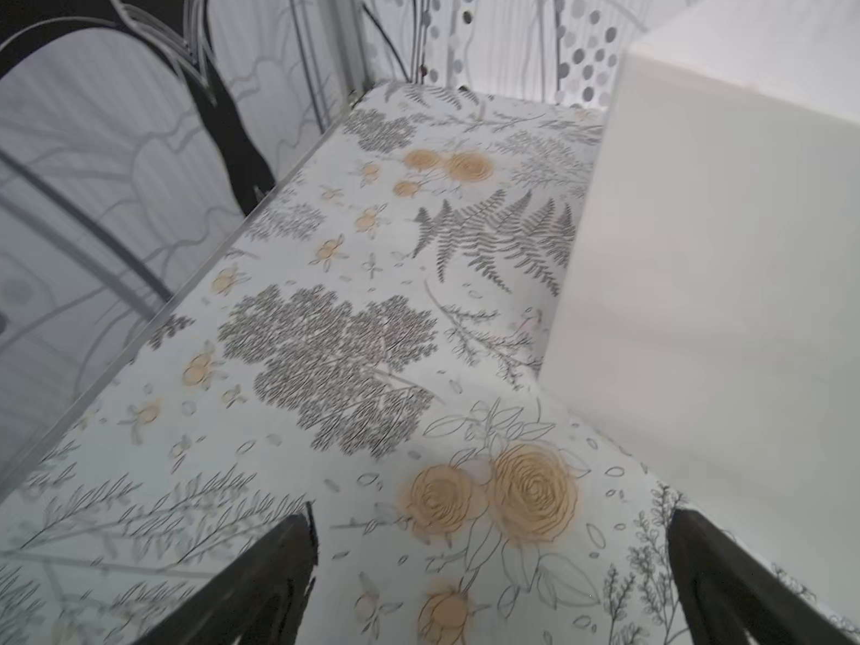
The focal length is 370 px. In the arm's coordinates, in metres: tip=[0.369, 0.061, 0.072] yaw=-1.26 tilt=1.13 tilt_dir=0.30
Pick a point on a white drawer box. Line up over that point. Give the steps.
White drawer box: pixel (777, 302)
Spot straight below the gripper: (480, 562)
Error right in the image ≈ 0.070 m
Error up in the image ≈ 0.039 m
Image right, in the arm's axes = (cos(yaw), sin(yaw)) = (cos(-1.26), sin(-1.26)) = (0.306, -0.952)
Image up, in the arm's axes = (-sin(yaw), cos(yaw)) = (0.952, 0.306)
Move = error right × image right + error up × image up = 0.070 × (0.306, -0.952) + 0.039 × (0.952, 0.306) = (0.059, -0.055) m
Goal = tip + move = (0.369, 0.061) + (0.059, -0.055) = (0.428, 0.006) m
Length of the move = √(0.059² + (-0.055)²) = 0.081 m
Lined up before the move (within 0.02 m)? 0.081 ≥ 0.02, so no
